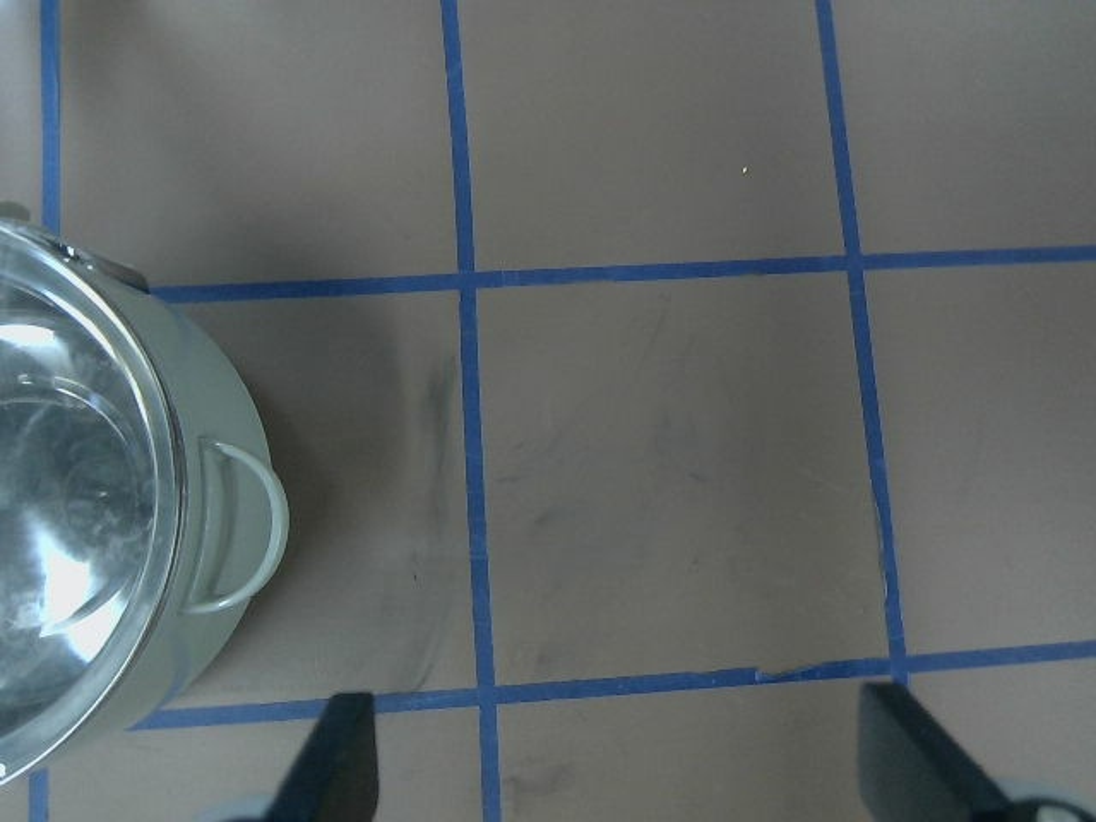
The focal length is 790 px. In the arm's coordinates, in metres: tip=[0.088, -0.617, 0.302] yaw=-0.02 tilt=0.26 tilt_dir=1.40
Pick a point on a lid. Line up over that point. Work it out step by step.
Lid: at (89, 483)
Spot straight below the gripper: (555, 601)
Error right in the picture ≈ -0.236 m
Error up in the picture ≈ 0.064 m
Picture right, in the arm's axes = (cos(yaw), sin(yaw)) = (cos(-0.02), sin(-0.02)) = (1.000, -0.020)
Picture up, in the arm's axes = (-sin(yaw), cos(yaw)) = (0.020, 1.000)
Move = error right × picture right + error up × picture up = -0.236 × (1.000, -0.020) + 0.064 × (0.020, 1.000) = (-0.235, 0.069) m
Goal = tip + move = (0.088, -0.617) + (-0.235, 0.069) = (-0.147, -0.548) m
Distance to move = √((-0.235)² + 0.069²) = 0.245 m
Lined up already (within 0.02 m)? 0.245 ≥ 0.02, so no
